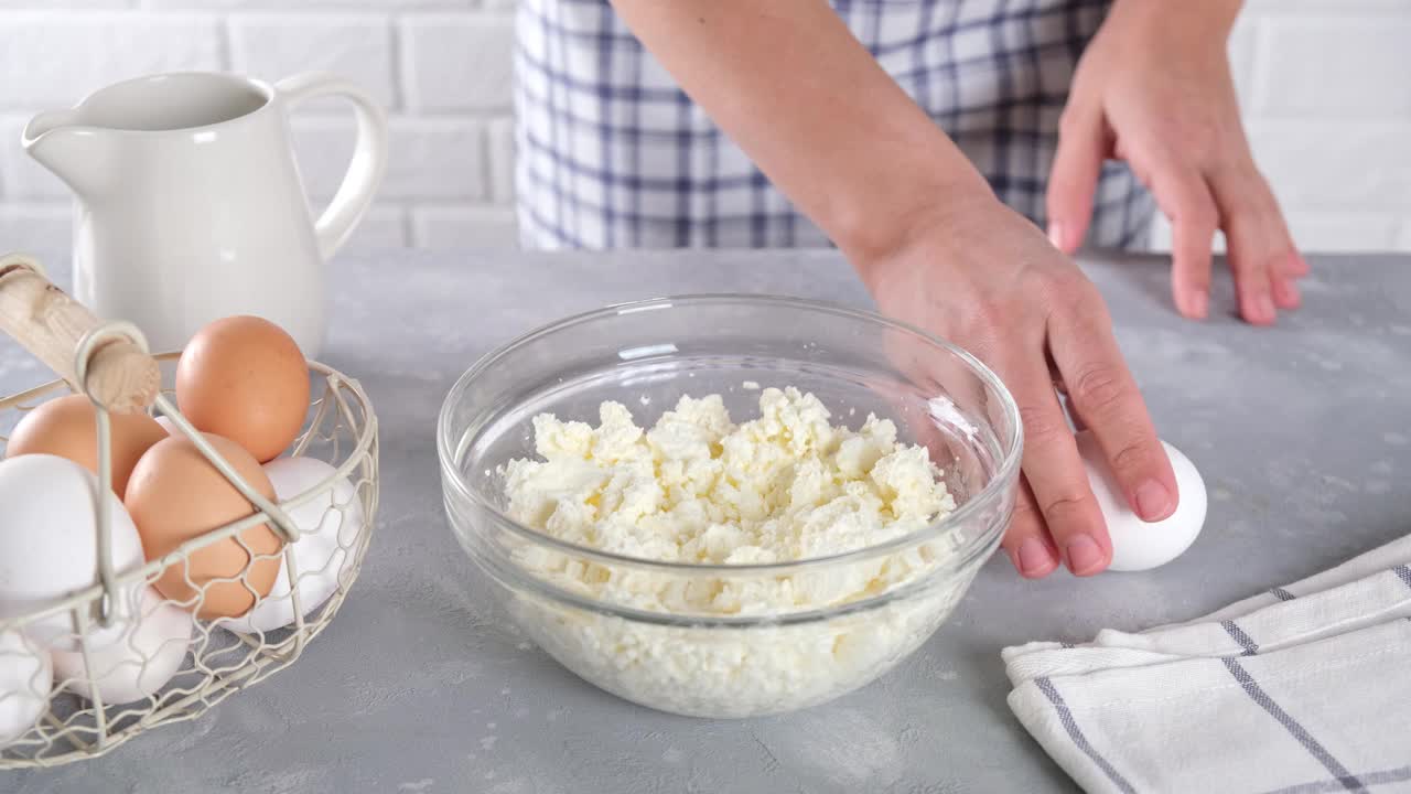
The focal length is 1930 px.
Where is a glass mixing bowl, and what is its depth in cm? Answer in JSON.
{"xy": [827, 588], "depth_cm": 57.4}
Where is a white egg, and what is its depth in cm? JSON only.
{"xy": [312, 547], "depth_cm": 63.5}
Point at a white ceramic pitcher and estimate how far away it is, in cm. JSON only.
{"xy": [203, 200], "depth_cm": 74.2}
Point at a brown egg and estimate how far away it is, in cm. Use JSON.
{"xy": [200, 511], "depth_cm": 58.8}
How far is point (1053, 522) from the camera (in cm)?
68.8
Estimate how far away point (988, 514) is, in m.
0.610
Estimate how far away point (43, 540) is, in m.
0.563
